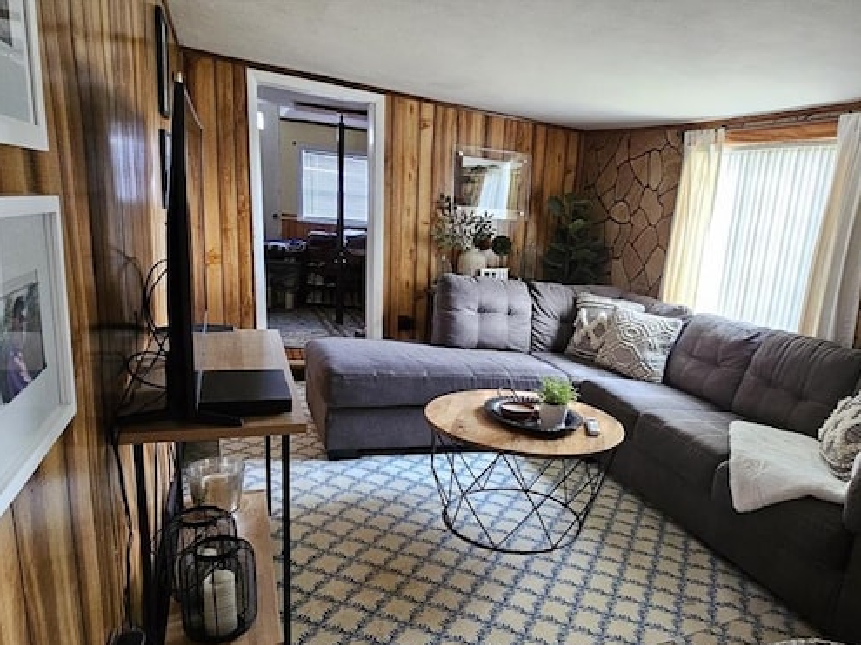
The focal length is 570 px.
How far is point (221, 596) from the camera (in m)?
1.61
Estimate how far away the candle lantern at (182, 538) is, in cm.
182.4
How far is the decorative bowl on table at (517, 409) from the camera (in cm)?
250.0
